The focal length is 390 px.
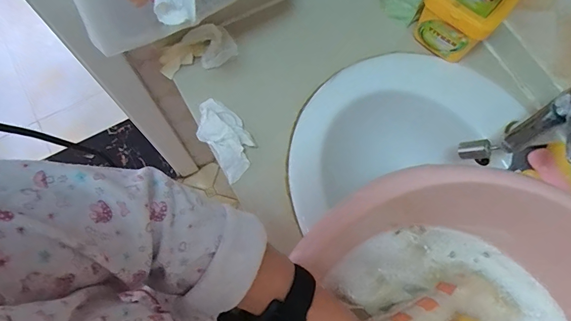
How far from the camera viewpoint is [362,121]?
2.136ft

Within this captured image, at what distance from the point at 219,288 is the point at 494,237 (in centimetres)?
42.9

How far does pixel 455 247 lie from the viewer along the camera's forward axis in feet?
1.873

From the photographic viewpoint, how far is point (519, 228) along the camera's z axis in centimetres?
54.1

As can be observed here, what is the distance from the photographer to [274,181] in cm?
62.4

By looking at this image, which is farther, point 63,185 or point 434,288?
point 434,288

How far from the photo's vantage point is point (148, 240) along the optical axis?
282 mm

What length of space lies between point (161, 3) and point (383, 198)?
1.045 feet

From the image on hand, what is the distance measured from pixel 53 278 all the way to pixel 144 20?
1.147ft

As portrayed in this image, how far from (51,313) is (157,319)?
0.245 feet

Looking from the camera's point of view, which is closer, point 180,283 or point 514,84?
point 180,283

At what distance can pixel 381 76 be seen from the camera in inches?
26.39

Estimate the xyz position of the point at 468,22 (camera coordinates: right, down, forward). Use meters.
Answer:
(0.280, -0.212, 0.609)

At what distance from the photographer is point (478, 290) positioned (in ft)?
1.816

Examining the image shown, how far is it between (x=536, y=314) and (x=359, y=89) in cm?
41.1

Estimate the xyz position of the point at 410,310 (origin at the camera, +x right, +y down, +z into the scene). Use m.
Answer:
(0.159, 0.191, 0.506)

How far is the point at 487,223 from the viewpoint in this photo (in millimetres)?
558

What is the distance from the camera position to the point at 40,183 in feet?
0.795

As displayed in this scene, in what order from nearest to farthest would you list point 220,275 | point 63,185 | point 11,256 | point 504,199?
1. point 11,256
2. point 63,185
3. point 220,275
4. point 504,199

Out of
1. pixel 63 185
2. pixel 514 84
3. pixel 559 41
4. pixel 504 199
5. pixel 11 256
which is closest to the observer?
pixel 11 256

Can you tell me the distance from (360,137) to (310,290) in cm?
35.7

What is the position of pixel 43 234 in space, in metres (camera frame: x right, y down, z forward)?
(-0.137, 0.042, 0.219)

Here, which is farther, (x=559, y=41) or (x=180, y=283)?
(x=559, y=41)
